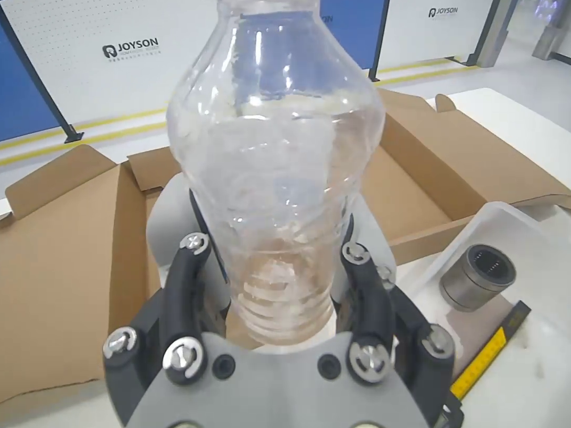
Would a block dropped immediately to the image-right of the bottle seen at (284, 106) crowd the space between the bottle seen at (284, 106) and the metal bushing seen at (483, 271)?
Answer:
Yes
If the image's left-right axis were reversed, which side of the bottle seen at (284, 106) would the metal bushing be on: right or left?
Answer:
Left
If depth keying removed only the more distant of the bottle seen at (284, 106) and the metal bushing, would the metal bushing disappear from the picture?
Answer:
Yes
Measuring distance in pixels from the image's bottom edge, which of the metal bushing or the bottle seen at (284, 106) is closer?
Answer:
The metal bushing
